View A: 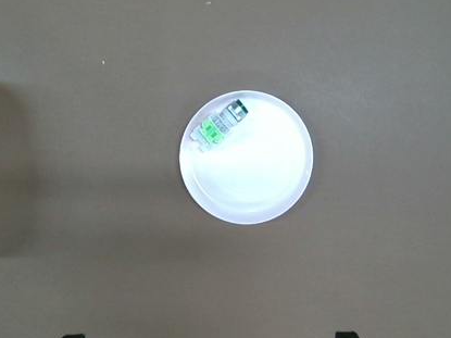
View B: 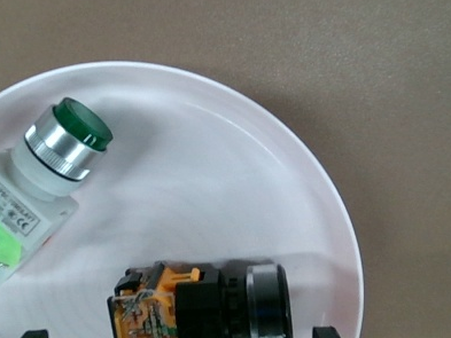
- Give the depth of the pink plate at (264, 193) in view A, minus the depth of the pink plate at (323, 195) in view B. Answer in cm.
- 42.5 cm.
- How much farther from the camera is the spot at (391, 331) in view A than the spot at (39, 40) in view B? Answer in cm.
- 43.1 cm.
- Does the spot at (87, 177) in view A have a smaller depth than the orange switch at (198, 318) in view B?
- No.
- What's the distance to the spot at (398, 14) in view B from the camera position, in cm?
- Roughly 17.2 cm.
